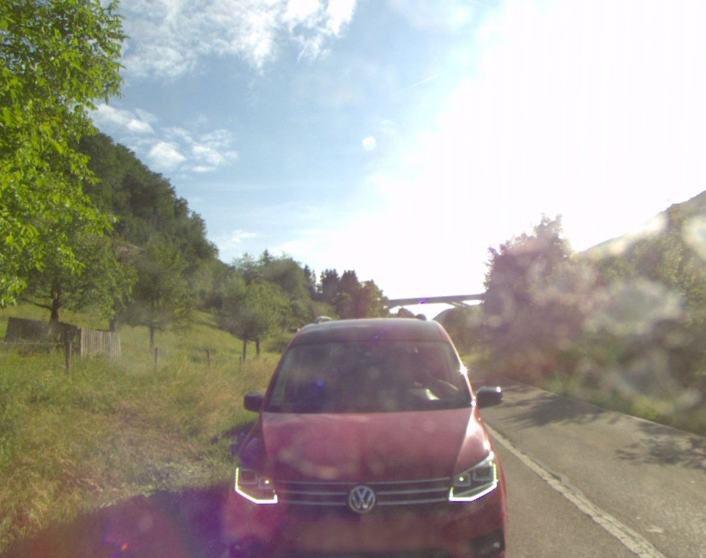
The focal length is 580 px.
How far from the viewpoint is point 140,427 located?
922 centimetres

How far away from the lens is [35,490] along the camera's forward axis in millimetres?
5571

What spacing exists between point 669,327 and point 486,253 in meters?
17.6

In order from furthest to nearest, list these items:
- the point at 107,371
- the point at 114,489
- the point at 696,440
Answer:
the point at 107,371
the point at 696,440
the point at 114,489

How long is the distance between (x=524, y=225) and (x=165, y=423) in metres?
29.5

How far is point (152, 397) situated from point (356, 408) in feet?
25.4

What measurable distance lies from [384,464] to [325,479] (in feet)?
1.21

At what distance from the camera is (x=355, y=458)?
11.3ft

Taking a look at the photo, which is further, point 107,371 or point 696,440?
point 107,371

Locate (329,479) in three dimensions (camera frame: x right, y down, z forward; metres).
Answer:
(-0.13, 1.16, 3.20)

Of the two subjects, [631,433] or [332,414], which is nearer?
[332,414]

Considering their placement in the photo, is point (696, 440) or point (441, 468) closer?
point (441, 468)

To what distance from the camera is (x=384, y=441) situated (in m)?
3.62

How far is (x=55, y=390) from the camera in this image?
31.4ft

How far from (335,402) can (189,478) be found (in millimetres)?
3241

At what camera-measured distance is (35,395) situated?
894 cm

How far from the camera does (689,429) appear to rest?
30.4 ft

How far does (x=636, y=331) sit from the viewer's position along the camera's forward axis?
16.2 meters

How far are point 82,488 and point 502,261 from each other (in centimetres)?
2935

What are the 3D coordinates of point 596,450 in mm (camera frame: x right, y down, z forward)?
(3586, 2537, 8168)

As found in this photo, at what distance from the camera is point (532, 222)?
34810mm

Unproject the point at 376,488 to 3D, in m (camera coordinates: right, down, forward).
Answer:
(0.13, 1.17, 3.08)

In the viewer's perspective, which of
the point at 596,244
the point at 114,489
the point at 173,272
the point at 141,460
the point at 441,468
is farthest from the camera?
the point at 596,244
